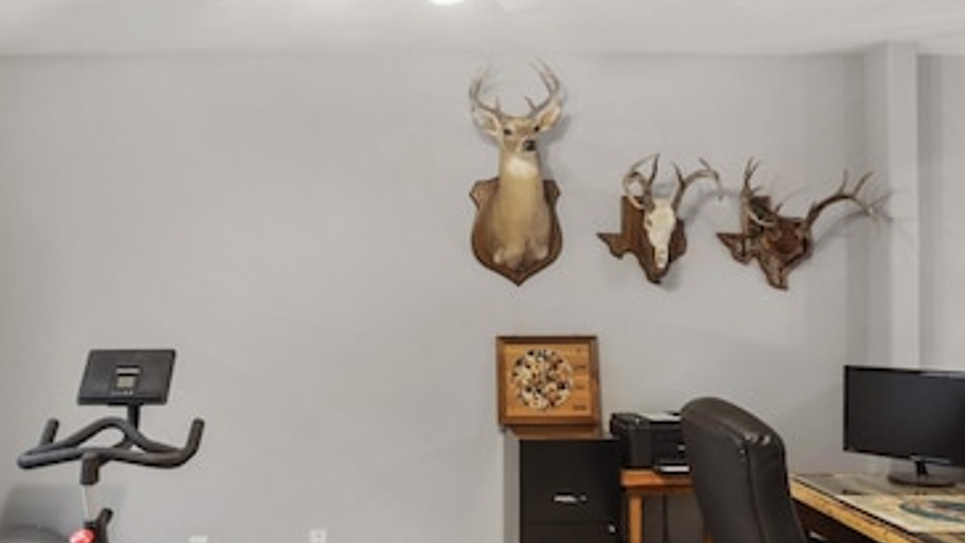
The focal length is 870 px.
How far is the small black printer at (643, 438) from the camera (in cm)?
327.3
